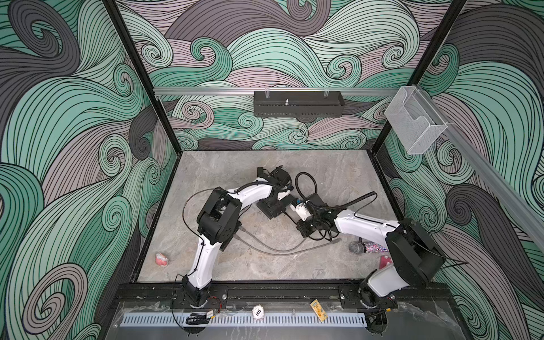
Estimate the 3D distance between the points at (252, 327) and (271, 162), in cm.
75.9
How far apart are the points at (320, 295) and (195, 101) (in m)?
1.025
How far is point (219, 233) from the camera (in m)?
0.538
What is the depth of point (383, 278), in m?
0.572
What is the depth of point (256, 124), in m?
1.161
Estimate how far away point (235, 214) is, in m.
0.547
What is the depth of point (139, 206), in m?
0.909
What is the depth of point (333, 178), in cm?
111.8
